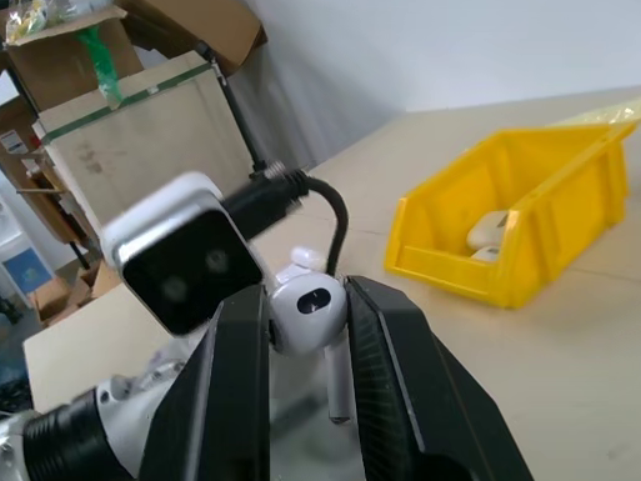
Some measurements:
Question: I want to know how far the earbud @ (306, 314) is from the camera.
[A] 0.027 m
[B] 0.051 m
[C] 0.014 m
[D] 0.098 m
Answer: D

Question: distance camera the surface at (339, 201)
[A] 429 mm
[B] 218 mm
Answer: B

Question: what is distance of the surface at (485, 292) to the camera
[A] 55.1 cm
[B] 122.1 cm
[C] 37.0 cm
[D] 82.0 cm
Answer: C

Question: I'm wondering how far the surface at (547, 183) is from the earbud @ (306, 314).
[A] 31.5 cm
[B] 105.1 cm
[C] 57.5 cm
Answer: A

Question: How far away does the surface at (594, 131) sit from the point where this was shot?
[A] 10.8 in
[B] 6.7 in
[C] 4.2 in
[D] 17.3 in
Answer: D

